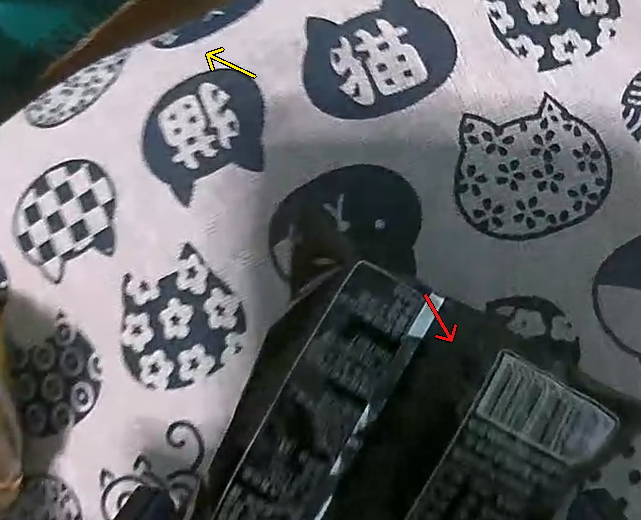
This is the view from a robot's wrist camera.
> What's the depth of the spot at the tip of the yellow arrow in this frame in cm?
15 cm
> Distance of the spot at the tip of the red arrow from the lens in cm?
11 cm
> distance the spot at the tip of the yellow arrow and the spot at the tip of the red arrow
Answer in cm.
10 cm
